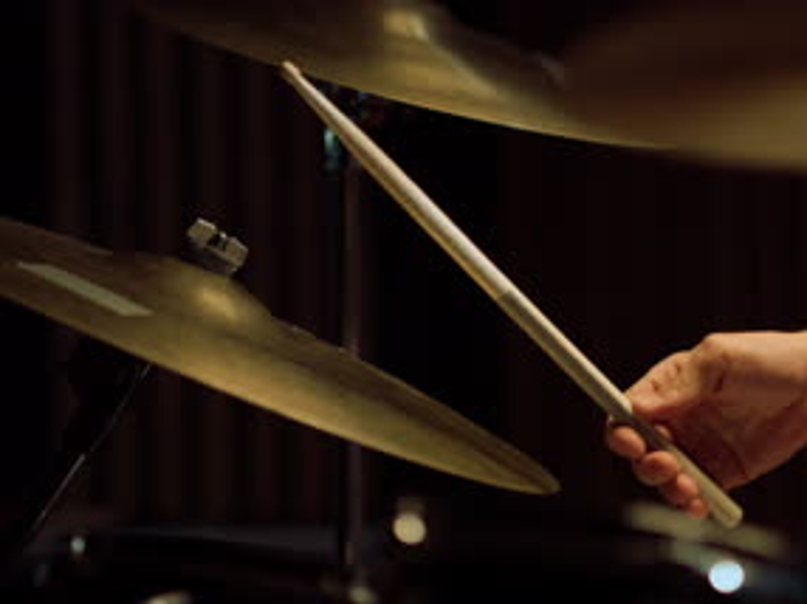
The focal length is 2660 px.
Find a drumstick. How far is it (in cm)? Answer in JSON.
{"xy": [506, 289], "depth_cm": 158.9}
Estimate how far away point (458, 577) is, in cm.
127.9
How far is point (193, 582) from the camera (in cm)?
141.0
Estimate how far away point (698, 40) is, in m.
1.292
